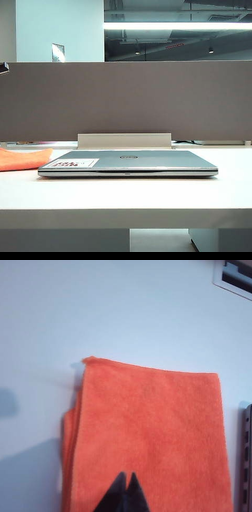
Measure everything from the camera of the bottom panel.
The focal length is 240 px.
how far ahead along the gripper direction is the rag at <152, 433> 5 inches
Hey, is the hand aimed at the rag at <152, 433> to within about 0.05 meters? no
